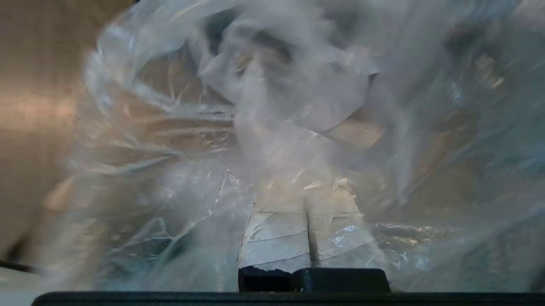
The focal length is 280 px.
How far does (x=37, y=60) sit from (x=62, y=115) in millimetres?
182

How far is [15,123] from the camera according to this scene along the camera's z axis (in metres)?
0.81

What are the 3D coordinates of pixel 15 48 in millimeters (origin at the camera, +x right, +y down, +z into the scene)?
(-763, -309, 803)

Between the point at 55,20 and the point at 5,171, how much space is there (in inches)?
18.51

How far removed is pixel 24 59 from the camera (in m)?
0.80

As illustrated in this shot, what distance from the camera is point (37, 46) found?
79.4 cm

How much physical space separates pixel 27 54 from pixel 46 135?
24.4cm

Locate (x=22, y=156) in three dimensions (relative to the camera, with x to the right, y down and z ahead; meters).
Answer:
(-0.752, 0.011, 0.808)

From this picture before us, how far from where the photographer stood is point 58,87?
0.79 metres

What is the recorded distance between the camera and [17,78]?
805 mm

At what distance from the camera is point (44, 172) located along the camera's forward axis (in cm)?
79.5

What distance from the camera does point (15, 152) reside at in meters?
0.81

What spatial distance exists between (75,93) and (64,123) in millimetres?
93

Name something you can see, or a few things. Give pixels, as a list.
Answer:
- trash bag (264,106)

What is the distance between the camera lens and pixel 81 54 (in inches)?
30.61
